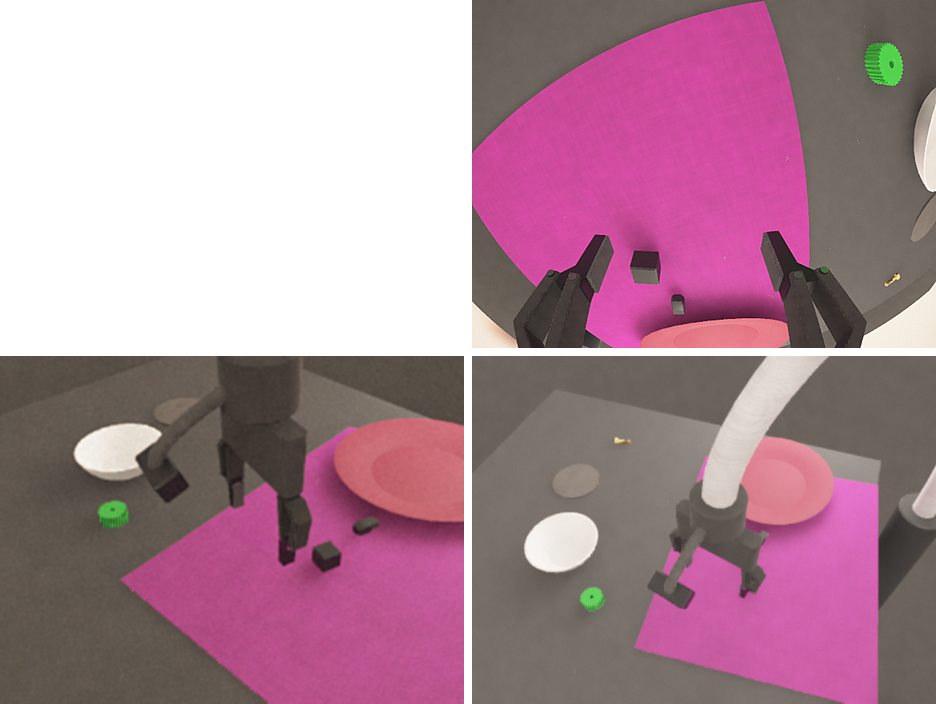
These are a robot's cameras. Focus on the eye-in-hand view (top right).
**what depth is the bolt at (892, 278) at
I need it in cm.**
26.6 cm

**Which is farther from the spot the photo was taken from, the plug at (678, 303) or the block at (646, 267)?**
the plug

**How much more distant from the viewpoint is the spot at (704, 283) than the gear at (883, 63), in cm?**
9.9 cm

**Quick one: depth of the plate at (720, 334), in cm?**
26.5 cm

